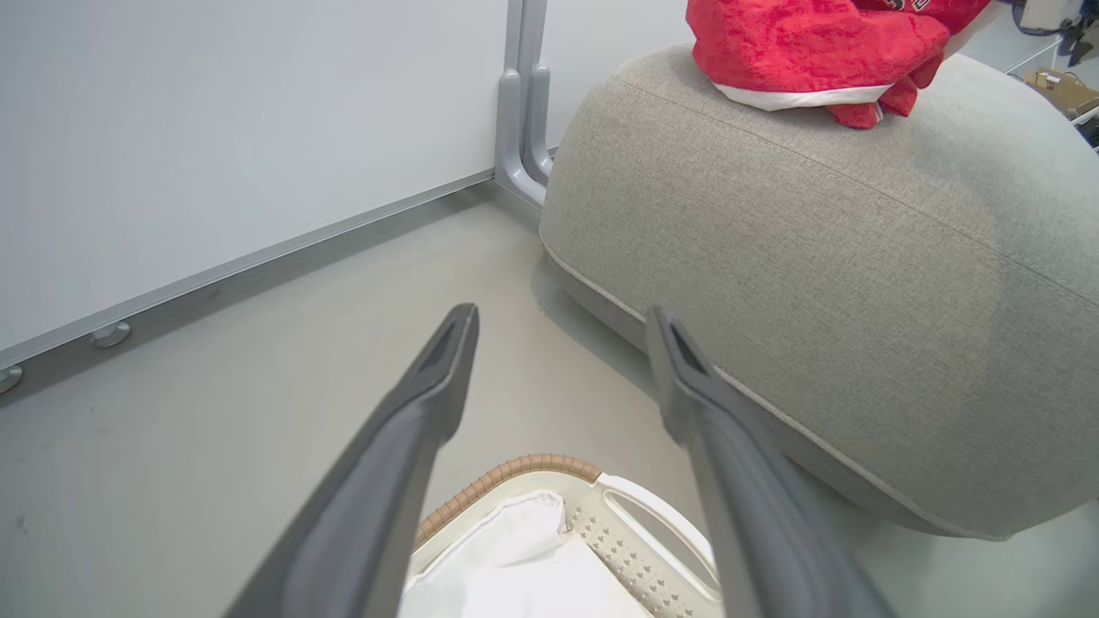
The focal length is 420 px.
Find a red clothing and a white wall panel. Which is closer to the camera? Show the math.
Red clothing: pixel (808, 44), depth ≈ 31.4 cm
White wall panel: pixel (215, 129), depth ≈ 38.9 cm
Comparison: 31.4 < 38.9
Closer: red clothing
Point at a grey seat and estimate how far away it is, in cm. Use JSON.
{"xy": [816, 282], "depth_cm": 32.8}
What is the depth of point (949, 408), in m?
0.303
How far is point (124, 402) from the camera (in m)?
0.410
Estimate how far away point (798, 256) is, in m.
0.329
